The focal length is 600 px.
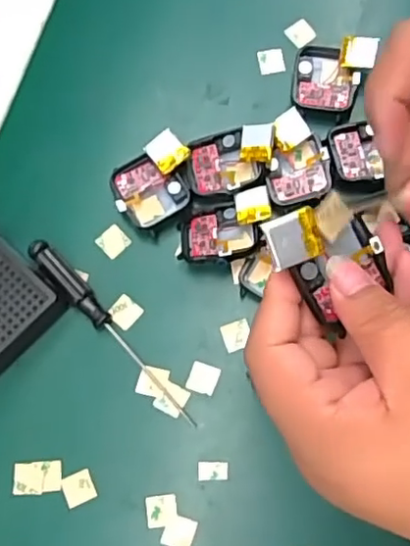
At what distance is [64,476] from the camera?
32.7 centimetres

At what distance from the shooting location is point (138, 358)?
13.32 inches

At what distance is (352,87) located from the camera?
1.163 ft

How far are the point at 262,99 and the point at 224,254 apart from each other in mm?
108

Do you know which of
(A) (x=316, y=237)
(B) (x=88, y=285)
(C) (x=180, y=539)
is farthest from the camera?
(B) (x=88, y=285)

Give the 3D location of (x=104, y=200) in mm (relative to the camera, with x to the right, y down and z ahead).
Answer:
(-58, -42, 361)

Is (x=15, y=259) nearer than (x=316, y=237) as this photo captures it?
No

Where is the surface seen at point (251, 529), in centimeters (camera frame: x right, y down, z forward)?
(2.5, 13.5, 31.3)

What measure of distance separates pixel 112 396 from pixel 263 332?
13.9 centimetres

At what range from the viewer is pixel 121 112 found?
376 mm

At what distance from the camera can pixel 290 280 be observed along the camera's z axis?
0.779 ft

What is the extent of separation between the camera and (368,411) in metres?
0.205

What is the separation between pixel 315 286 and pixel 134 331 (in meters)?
0.135

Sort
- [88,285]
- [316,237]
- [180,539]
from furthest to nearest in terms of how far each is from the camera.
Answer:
[88,285]
[180,539]
[316,237]

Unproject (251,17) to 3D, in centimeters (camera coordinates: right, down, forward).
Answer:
(3.0, -16.3, 38.7)

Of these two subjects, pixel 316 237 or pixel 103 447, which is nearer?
pixel 316 237

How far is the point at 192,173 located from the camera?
1.159 ft

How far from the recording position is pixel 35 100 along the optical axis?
14.89 inches

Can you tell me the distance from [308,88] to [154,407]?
0.207 metres

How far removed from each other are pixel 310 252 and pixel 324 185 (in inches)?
4.73

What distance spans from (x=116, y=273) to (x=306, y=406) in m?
0.172

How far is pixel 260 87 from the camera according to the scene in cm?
37.2
